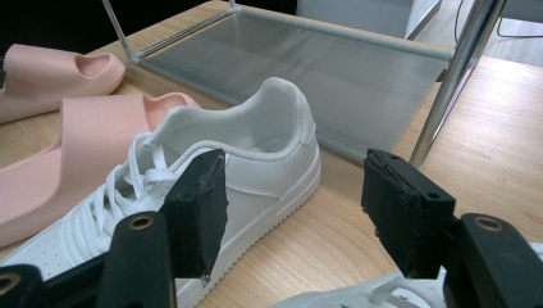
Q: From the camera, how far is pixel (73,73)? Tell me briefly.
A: 15.2 inches from the camera.
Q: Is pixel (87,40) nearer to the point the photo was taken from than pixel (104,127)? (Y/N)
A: N
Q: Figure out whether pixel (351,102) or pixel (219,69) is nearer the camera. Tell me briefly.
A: Pretty sure it's pixel (351,102).
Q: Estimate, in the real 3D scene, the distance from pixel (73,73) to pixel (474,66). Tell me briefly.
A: Just about 22.0 inches.
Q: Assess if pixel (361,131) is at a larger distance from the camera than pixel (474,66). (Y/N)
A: N
